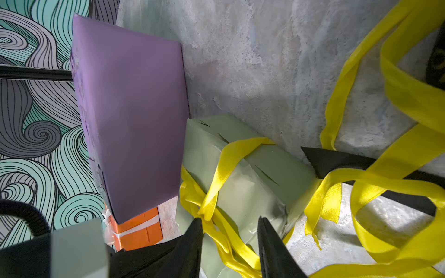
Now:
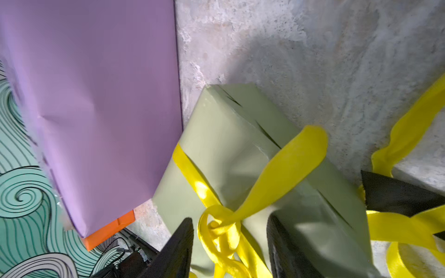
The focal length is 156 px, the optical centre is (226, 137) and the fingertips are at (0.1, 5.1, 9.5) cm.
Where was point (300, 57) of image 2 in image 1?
[261, 74]
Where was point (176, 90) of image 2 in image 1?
[186, 113]
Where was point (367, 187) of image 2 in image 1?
[312, 160]
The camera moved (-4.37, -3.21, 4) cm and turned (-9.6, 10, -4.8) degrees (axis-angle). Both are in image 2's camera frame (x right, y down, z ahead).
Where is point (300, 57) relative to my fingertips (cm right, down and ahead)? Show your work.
Same point in image 1: (261, 74)
Lens distortion: small
Corrected for the turn = (261, 74) rotated by (9.6, -10, 4.8) degrees = (241, 46)
Parallax in x = 241 - 300 = -59 px
Pixels from centre = 241 - 226 = 15 px
Depth = (focal length · move right - pixels from centre · move ahead) / parallax = (156 · (-4.37) - 15 · 4) / (-59) = (-681.72 - 60) / (-59) = -741.72 / (-59) = 12.6 cm
Right of the camera ≈ 6.0 cm
Down from the camera ≈ -6.0 cm
From the fingertips = (right, down, depth) - fingertips = (6.0, -6.0, 12.6) - (0.1, 5.1, 9.5) = (5.9, -11.1, 3.1) cm
Would closing now pinch that exact spot? no
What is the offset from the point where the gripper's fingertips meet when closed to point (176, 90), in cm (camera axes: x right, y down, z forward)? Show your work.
Same point in image 1: (186, 113)
Lens distortion: small
Corrected for the turn = (186, 113) rotated by (9.6, -10, 4.8) degrees = (156, 78)
Parallax in x = 156 - 176 = -20 px
Pixels from centre = 156 - 226 = -70 px
Depth = (focal length · move right - pixels from centre · move ahead) / parallax = (156 · (-4.37) - (-70) · 4) / (-20) = (-681.72 - (-280)) / (-20) = -401.72 / (-20) = 20.1 cm
Right of the camera ≈ -6.5 cm
Down from the camera ≈ -5.7 cm
From the fingertips = (right, down, depth) - fingertips = (-6.5, -5.7, 20.1) - (0.1, 5.1, 9.5) = (-6.6, -10.8, 10.6) cm
Would closing now pinch that exact spot? no
